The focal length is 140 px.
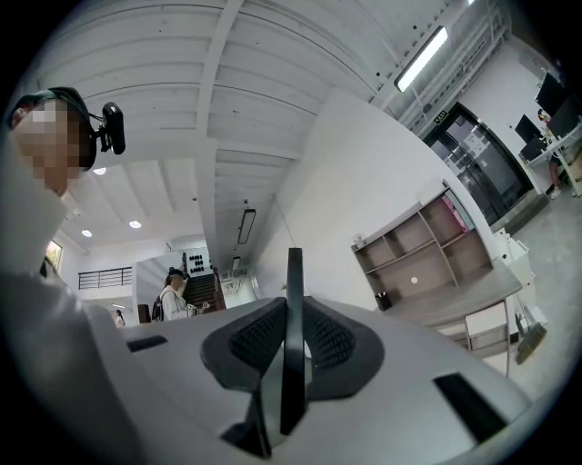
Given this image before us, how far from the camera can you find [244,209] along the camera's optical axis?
2.493 m

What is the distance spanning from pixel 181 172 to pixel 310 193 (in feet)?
9.592

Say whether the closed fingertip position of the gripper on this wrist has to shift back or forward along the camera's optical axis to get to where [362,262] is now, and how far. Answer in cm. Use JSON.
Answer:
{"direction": "forward", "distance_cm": 99.5}

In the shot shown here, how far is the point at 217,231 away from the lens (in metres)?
2.702

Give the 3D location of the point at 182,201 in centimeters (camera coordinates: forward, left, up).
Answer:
(307.3, 300.3, 82.7)

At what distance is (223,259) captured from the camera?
385.7cm

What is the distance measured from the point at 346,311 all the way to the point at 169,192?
4.197 m

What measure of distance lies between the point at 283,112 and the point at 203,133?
885 millimetres

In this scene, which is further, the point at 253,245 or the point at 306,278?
the point at 253,245

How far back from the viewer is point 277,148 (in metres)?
1.501

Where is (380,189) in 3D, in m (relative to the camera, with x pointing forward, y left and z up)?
(0.954, -0.678, 0.334)

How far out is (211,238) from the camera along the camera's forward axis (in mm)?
2513

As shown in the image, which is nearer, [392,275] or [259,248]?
[392,275]

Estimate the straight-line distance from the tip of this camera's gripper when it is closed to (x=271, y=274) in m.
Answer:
3.126

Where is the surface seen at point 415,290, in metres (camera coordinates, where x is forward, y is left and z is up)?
(0.794, -0.912, -0.441)

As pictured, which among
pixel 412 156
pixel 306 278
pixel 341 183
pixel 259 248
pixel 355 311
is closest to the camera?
pixel 355 311

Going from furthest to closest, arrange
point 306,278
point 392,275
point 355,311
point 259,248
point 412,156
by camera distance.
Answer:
1. point 259,248
2. point 306,278
3. point 392,275
4. point 412,156
5. point 355,311

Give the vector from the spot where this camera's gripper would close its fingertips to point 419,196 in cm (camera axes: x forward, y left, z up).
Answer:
(61.1, -84.6, 28.9)

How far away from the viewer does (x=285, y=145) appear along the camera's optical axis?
5.375 feet

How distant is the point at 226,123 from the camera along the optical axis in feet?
3.726

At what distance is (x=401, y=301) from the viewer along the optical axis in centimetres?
84.3

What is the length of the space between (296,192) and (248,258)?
10.886ft

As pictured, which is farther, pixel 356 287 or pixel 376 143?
pixel 356 287

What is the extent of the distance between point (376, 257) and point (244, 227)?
2080 mm

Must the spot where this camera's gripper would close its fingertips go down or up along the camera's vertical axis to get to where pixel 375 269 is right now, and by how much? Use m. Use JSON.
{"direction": "down", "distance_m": 0.252}

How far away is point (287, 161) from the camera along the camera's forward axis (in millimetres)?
1920

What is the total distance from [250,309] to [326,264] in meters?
1.587
